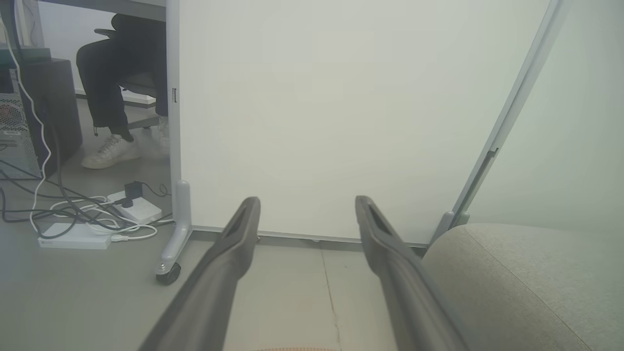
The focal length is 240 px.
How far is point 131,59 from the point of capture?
108.4 centimetres

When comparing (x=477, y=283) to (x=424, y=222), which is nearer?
(x=477, y=283)

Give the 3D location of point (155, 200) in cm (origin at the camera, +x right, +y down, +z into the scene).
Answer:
(-66.3, 13.0, 101.8)

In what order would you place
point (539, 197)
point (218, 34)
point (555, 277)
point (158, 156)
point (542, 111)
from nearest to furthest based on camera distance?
point (555, 277) < point (218, 34) < point (542, 111) < point (539, 197) < point (158, 156)

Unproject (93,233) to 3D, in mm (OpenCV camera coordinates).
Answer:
(-696, 205, 743)

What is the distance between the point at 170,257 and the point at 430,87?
2.889 ft

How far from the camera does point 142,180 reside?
3.740 feet

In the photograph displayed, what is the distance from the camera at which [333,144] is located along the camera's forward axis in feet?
2.378

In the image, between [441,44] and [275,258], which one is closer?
[441,44]

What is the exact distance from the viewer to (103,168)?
3.818 ft

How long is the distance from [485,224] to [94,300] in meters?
1.010

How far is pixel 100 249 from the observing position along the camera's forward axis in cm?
71.7

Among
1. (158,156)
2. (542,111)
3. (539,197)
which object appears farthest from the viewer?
(158,156)

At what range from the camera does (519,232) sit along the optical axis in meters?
0.563

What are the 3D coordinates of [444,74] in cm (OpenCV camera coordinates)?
(38.7, -27.5, 67.8)

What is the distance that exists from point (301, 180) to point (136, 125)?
4.014 feet

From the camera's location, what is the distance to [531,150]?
2.751 ft

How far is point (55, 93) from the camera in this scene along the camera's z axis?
103.7 centimetres

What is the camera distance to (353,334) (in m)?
0.628

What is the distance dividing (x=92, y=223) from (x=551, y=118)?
1.615m

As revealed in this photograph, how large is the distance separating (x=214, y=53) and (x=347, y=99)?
0.361 meters

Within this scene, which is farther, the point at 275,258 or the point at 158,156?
the point at 158,156

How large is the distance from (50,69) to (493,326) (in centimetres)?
175.0
